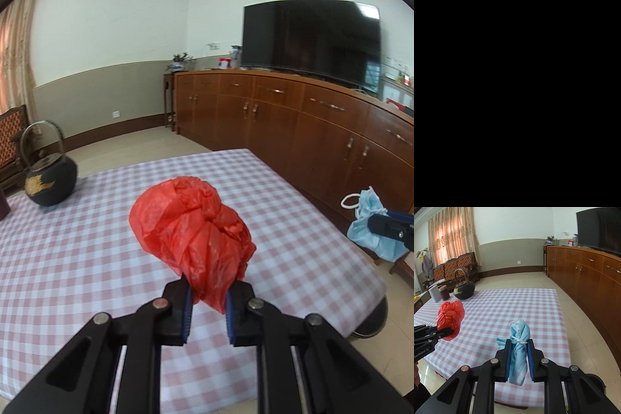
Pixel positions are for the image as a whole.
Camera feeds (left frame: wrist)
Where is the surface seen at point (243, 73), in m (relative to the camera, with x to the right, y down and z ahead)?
(0.253, -0.938, 1.113)

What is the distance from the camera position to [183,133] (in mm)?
2129

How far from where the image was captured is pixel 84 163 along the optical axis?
1.651 meters

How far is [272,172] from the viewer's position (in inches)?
18.04

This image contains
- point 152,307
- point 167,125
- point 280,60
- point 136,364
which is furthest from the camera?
point 167,125

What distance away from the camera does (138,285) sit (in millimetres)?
217

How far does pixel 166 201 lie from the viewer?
0.332 feet

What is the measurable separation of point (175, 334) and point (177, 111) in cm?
231.3

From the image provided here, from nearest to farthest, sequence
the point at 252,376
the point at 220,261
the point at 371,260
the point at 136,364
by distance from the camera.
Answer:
1. the point at 136,364
2. the point at 220,261
3. the point at 252,376
4. the point at 371,260

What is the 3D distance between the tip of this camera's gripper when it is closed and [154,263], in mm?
140

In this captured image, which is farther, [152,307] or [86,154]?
[86,154]

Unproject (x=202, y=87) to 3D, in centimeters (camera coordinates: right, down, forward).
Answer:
(-4.0, -108.8, 153.1)

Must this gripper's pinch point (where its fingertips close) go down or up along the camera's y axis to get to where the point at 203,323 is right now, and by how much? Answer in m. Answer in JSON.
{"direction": "down", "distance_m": 0.082}

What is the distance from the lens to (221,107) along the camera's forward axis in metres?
1.444

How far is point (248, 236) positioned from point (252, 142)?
1.334 m

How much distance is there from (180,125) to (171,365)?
226.2 cm

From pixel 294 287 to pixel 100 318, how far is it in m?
0.225

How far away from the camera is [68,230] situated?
0.289 metres

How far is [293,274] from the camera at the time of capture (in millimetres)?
230

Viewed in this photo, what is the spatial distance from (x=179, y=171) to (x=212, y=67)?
2.032 meters

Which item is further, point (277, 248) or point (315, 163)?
point (315, 163)

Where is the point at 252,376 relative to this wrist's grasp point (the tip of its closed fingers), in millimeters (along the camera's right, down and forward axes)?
(44, 121, 2)

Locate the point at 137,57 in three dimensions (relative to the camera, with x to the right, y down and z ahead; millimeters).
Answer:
(-877, -1907, 1810)

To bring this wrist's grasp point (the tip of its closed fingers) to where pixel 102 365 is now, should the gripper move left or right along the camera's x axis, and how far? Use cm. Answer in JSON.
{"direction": "left", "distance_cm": 3.6}

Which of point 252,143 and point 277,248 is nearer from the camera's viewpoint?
point 277,248

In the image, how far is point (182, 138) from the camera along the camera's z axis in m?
2.083

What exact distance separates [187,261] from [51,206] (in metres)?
0.434
